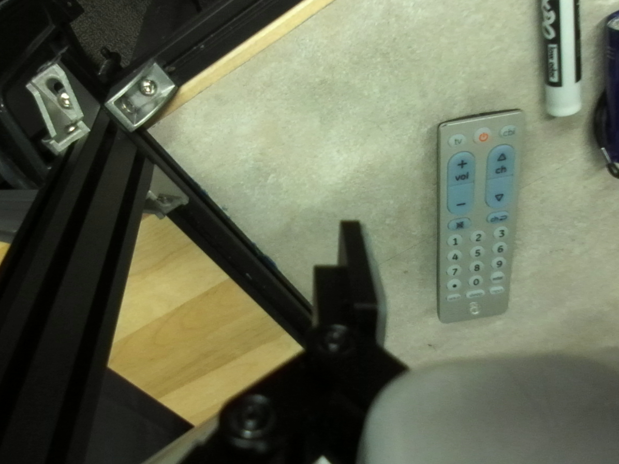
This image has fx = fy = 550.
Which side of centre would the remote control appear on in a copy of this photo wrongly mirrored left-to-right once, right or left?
left
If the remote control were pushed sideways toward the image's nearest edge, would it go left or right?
right
